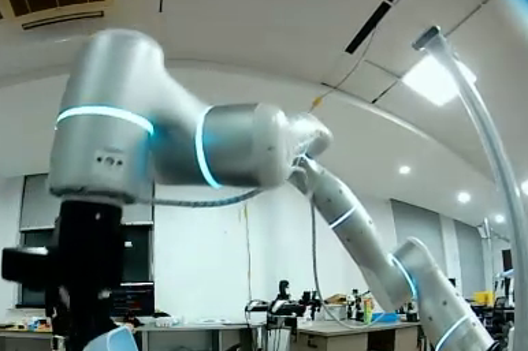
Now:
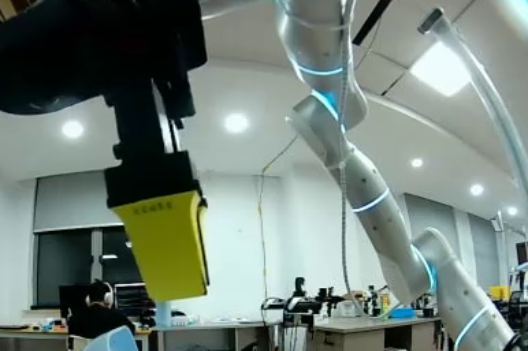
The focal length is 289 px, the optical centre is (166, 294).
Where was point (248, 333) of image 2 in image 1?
[231, 335]
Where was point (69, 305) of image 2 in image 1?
[54, 304]
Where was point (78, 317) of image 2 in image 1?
[63, 317]
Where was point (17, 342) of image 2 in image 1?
[1, 340]
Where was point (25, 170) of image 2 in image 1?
[13, 167]
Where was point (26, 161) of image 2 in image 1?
[15, 159]
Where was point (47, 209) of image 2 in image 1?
[33, 207]
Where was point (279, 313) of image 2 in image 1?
[263, 315]
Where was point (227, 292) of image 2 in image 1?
[211, 294]
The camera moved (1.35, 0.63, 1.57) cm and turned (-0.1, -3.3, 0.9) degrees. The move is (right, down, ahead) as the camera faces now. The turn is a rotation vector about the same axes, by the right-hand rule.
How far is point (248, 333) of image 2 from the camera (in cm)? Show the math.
Match in image 1: (231, 335)
Lens distortion: small
Corrected for the turn = (231, 335) rotated by (0.1, 3.3, -0.9) degrees = (249, 334)
Shift in x = 249 − 248 = 1 px, too small to triangulate
Depth by eye ≈ 265.7 cm
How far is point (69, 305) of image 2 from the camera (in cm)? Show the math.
Match in image 1: (54, 304)
Lens distortion: too large to triangulate
Depth by eye ≈ 268.1 cm
